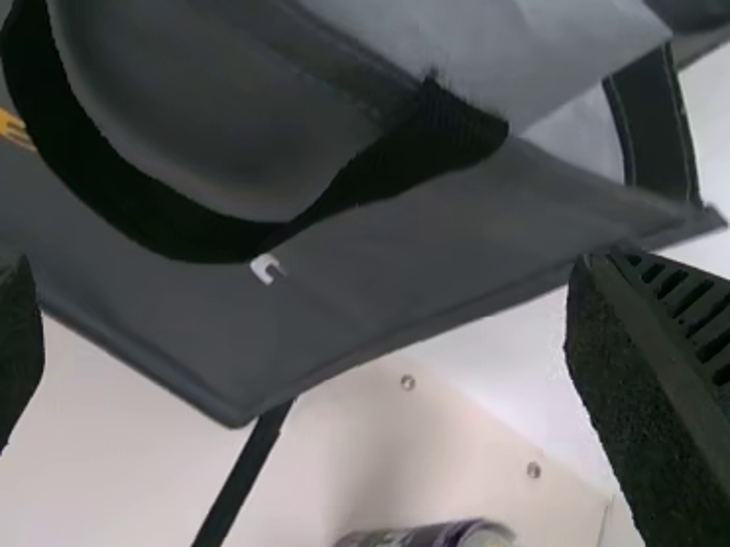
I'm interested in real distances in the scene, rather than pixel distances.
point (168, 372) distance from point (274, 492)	11.5 cm
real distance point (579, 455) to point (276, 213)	47.5 cm
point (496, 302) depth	31.6 cm
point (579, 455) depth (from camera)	66.9 cm
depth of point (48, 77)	26.3 cm
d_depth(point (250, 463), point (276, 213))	26.9 cm
